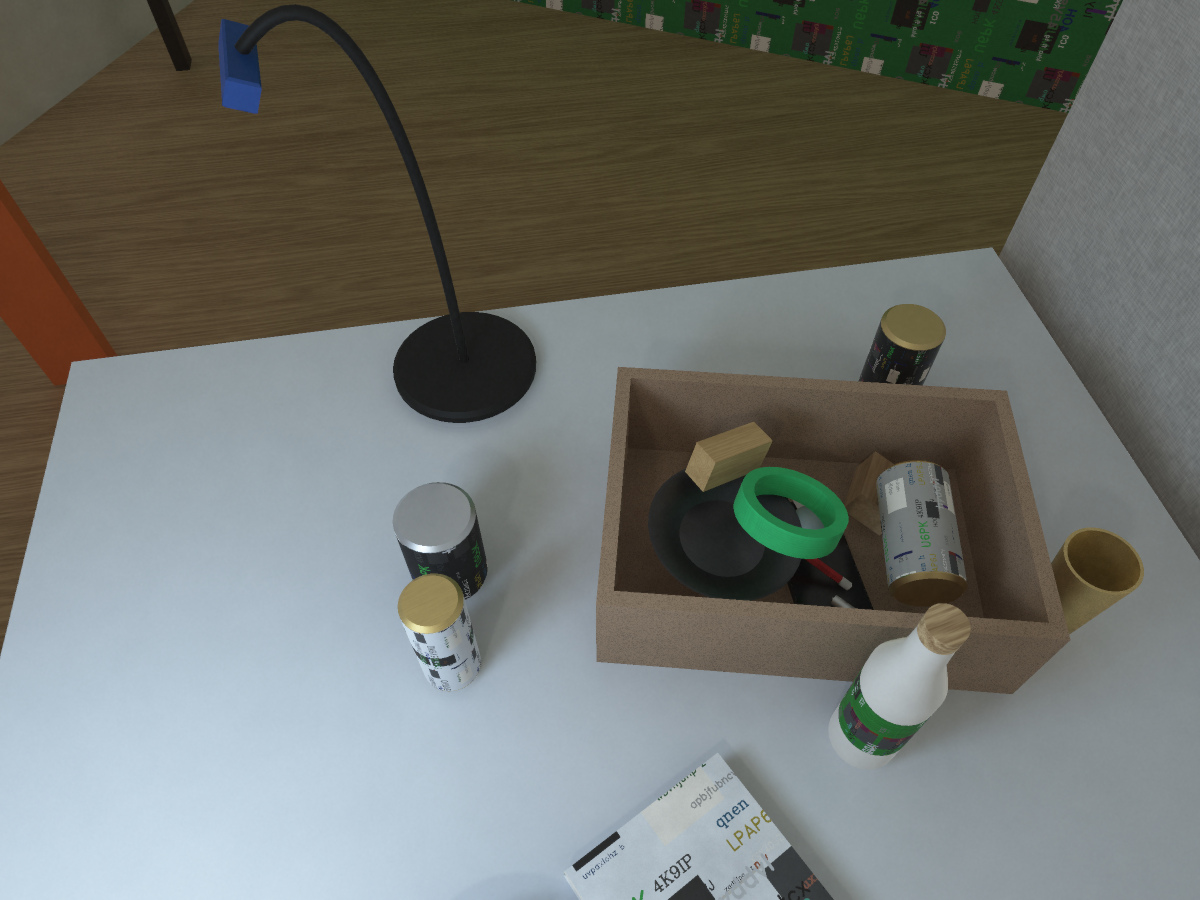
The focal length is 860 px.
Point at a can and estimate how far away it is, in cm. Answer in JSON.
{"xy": [440, 631], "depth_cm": 68.4}
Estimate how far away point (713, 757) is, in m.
0.730
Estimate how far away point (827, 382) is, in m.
0.848
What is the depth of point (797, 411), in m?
0.872
